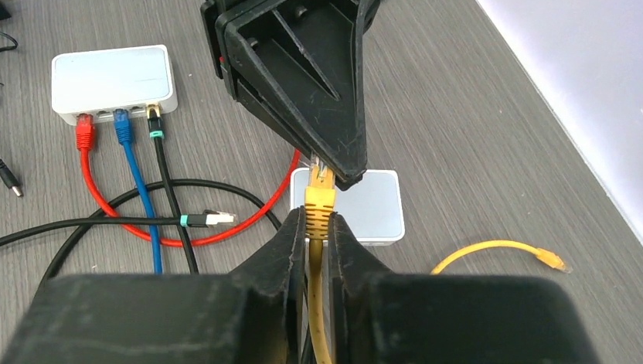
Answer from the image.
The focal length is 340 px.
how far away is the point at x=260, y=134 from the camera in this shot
Maybe 34.6 cm.
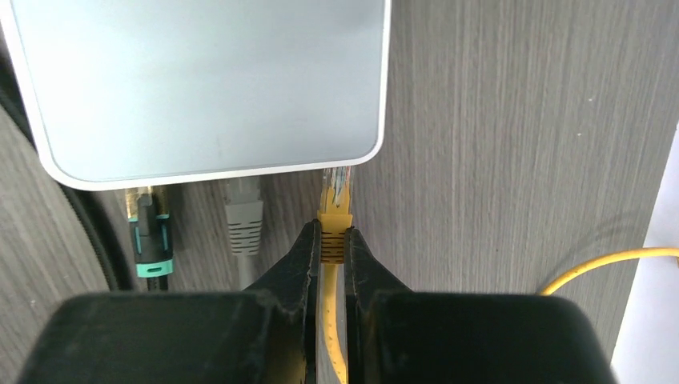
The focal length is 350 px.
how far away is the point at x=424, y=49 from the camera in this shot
Maybe 14.9 cm.
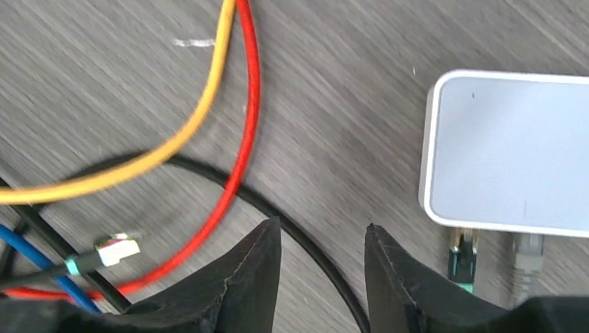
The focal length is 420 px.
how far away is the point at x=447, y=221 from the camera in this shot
Maybe 18.6 cm.
